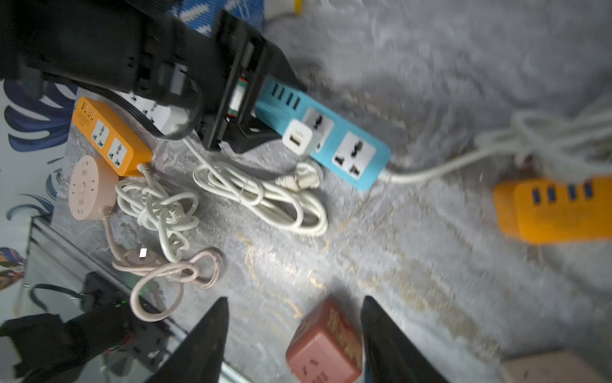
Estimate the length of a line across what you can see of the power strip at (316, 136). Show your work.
Actual size ≈ 5.1 cm
Opposite edges: (306, 153), (332, 111)
Size in the image = √((332 − 306)² + (153 − 111)²) = 49 px
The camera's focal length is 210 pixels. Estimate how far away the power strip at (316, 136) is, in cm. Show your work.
Depth = focal length × actual size ÷ size in the image = 210 × 5.1 ÷ 49 = 21.9 cm
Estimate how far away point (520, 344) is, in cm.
20.4
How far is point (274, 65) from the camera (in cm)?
19.4
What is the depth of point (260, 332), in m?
0.29
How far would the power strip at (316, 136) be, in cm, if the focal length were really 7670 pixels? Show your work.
Depth = focal length × actual size ÷ size in the image = 7670 × 5.1 ÷ 49 = 798.3 cm
